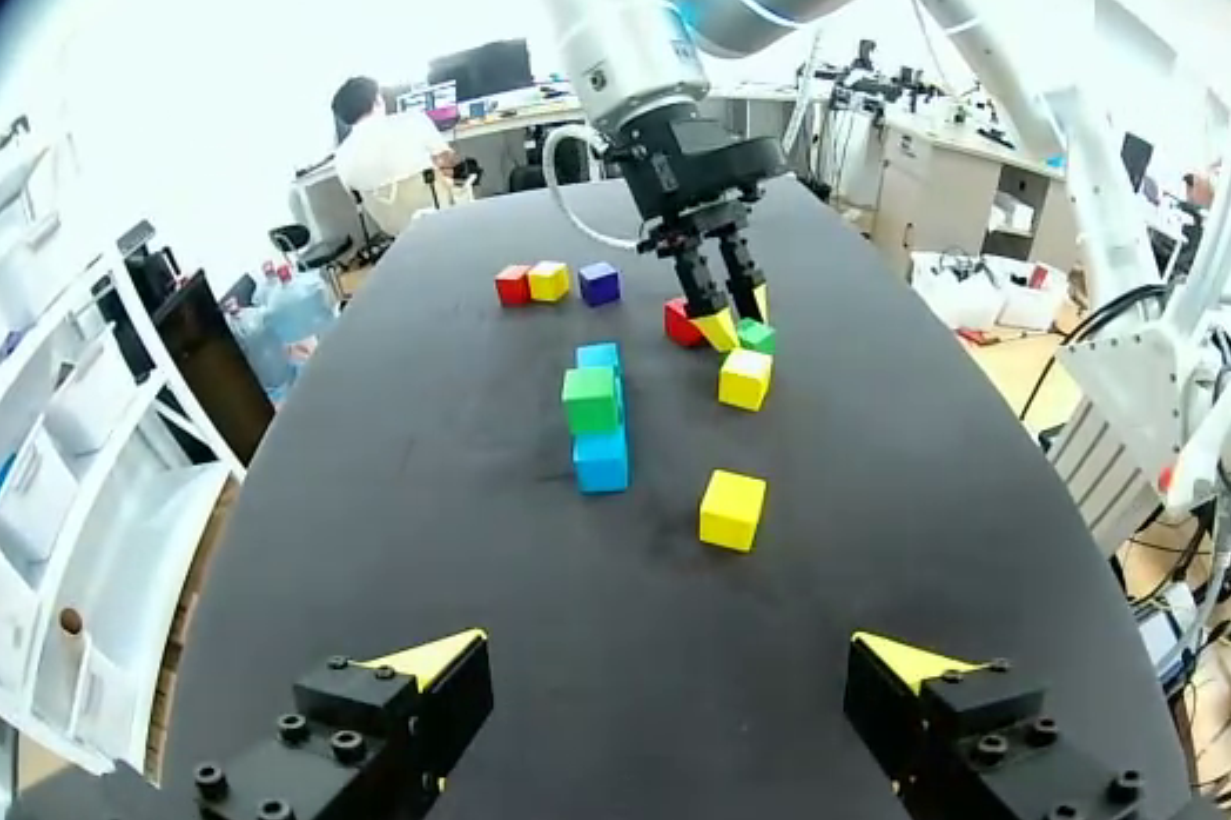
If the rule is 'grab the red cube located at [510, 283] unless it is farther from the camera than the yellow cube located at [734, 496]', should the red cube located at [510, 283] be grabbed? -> no
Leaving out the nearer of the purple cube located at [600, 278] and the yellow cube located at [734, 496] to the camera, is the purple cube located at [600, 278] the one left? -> yes
